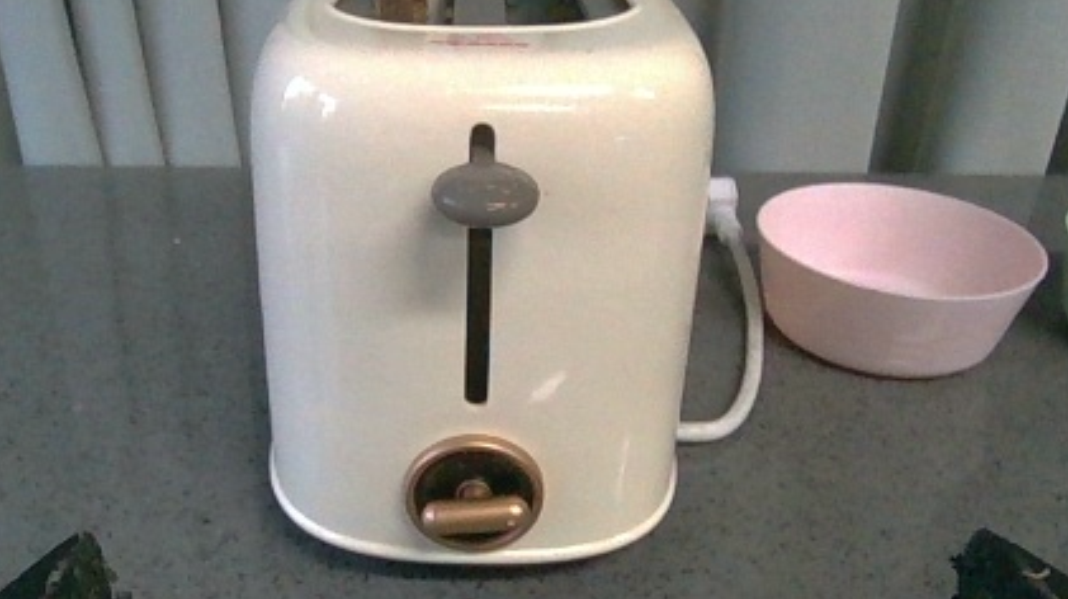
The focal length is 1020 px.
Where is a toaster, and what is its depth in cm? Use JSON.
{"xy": [480, 181], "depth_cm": 22.3}
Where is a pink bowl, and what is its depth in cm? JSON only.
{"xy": [886, 313], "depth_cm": 39.3}
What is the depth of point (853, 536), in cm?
33.0
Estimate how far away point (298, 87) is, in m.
0.247
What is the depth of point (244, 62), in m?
0.603
